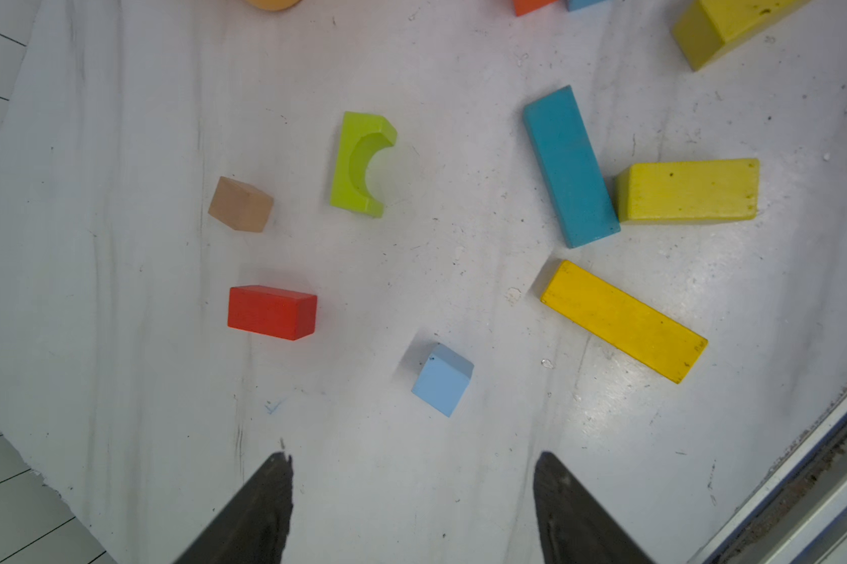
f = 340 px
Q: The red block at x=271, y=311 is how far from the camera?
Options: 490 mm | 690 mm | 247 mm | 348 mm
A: 247 mm
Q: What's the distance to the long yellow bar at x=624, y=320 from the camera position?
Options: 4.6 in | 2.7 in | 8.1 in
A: 8.1 in
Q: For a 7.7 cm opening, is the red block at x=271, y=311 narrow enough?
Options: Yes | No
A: Yes
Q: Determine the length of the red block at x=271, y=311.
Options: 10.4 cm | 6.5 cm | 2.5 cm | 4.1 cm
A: 6.5 cm
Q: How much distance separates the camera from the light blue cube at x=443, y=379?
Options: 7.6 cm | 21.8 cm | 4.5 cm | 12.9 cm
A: 21.8 cm
